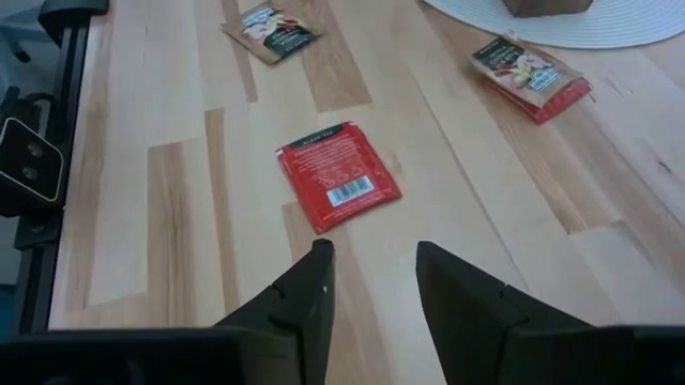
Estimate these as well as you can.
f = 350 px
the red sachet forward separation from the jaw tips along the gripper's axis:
5.3 inches
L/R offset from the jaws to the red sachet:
Left by 0.6 inches
